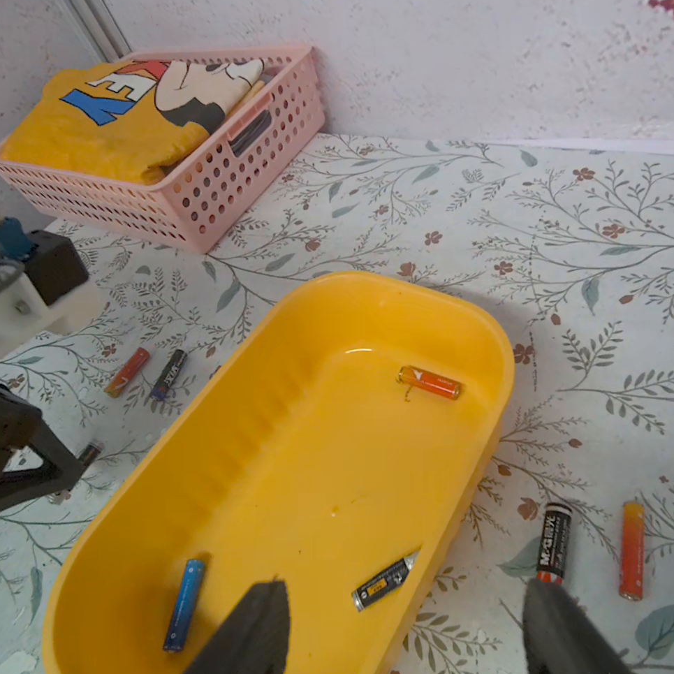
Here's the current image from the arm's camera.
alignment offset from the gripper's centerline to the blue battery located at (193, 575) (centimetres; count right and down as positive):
(-12.3, 14.4)
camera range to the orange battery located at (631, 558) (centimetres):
23.0
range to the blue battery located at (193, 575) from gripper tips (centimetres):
22.6
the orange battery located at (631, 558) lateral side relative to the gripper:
right
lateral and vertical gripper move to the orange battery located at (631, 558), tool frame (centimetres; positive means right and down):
(11.0, 10.2)
